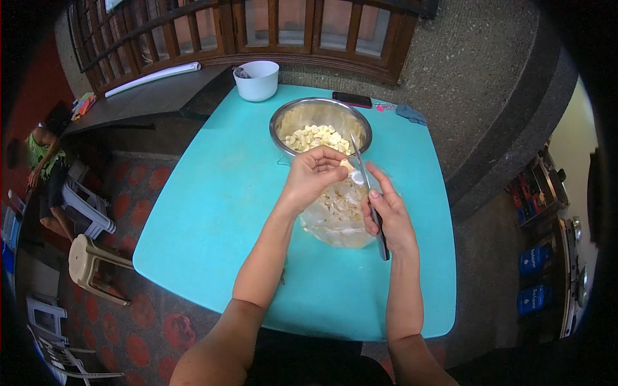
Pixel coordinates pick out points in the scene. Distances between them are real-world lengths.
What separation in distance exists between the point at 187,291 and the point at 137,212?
1.43 meters

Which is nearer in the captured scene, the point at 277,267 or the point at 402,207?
the point at 402,207

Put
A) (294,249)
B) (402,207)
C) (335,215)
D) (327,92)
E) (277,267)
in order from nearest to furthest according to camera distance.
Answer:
(402,207) → (277,267) → (335,215) → (294,249) → (327,92)

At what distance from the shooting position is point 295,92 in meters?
0.74

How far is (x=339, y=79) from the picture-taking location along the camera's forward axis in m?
0.74

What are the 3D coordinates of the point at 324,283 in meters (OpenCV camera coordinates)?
(0.048, 0.185, 0.403)

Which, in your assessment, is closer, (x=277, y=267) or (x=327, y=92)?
(x=277, y=267)

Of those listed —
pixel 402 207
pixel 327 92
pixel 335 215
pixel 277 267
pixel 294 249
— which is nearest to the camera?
pixel 402 207

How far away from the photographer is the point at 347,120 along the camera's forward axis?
0.50 meters

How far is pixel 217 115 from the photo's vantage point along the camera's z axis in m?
0.67

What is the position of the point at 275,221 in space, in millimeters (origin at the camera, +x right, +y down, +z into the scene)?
(-41, 34, 291)

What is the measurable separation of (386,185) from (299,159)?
0.465ft

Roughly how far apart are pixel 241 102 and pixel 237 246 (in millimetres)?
581

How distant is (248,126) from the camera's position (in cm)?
64.0

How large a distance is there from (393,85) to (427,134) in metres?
0.26

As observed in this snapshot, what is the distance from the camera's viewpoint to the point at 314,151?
0.30 meters

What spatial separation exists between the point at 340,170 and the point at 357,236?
0.542 feet

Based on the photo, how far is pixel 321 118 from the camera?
492 mm

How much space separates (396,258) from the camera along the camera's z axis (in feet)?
0.91

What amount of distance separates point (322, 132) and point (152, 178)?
61.81 inches

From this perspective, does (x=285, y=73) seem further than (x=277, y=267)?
Yes

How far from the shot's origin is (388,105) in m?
0.73

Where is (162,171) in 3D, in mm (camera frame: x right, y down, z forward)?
(-1254, -242, 1427)
